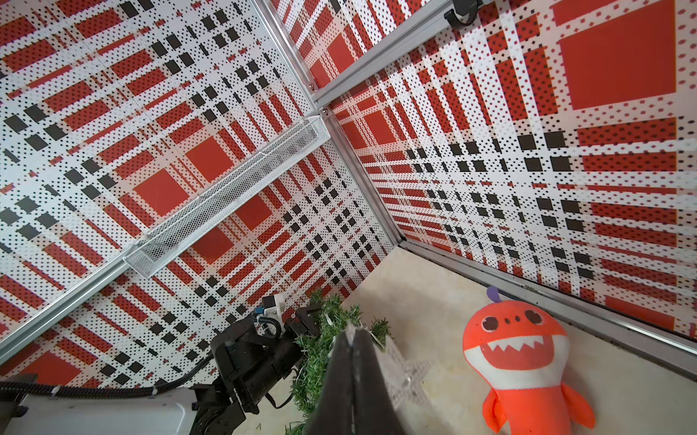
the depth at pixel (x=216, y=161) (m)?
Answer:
~0.561 metres
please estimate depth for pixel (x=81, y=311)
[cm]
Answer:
~48.8 centimetres
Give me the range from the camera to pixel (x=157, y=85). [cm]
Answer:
~49.3 centimetres
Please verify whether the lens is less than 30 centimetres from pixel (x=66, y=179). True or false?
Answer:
false
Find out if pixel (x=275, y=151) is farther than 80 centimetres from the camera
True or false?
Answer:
false
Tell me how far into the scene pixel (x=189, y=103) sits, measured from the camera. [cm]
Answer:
~52.2 centimetres
